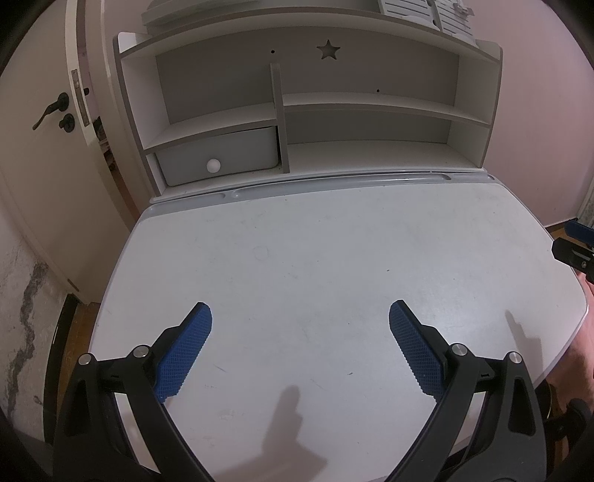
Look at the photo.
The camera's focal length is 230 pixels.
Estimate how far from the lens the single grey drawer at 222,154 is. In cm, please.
36.2

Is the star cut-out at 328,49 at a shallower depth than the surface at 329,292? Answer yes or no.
no

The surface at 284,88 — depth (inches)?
15.6

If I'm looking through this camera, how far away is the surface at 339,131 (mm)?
482

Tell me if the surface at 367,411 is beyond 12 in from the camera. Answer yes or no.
no

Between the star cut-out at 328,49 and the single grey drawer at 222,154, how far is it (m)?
0.309

